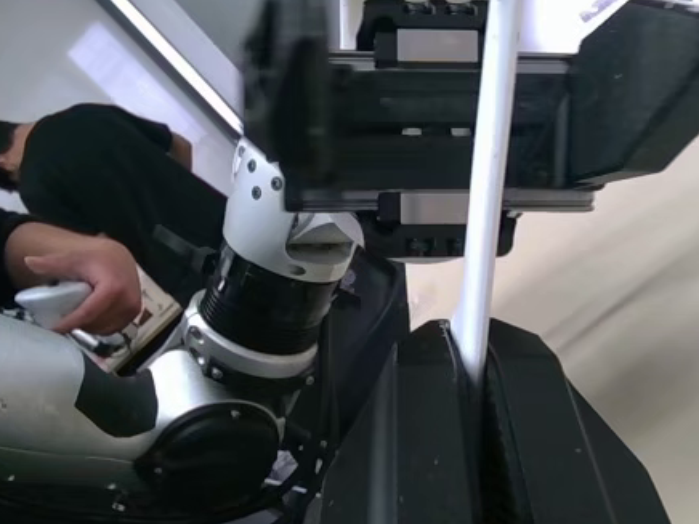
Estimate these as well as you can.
What is the direct line distance between the spot at (x=276, y=154) and the spot at (x=21, y=435)? Measure in centimetres. Answer in JSON. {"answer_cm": 20.3}
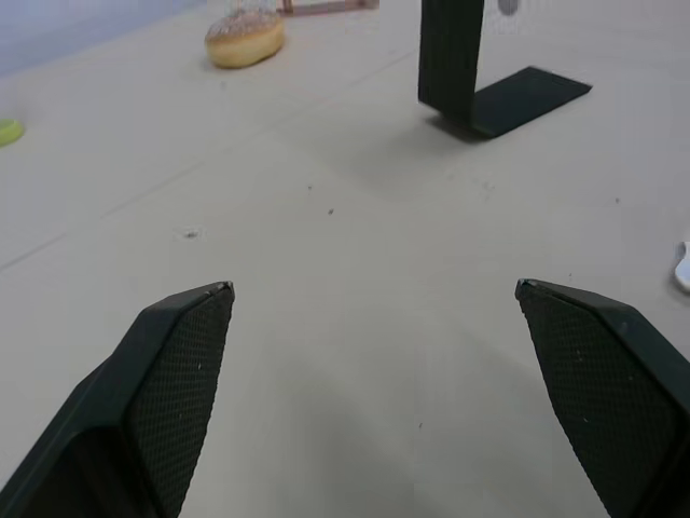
What is the direct line distance between the spot at (x=318, y=101) and the spot at (x=301, y=193)? Measure in centimetres. Answer in JSON. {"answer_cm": 12.5}
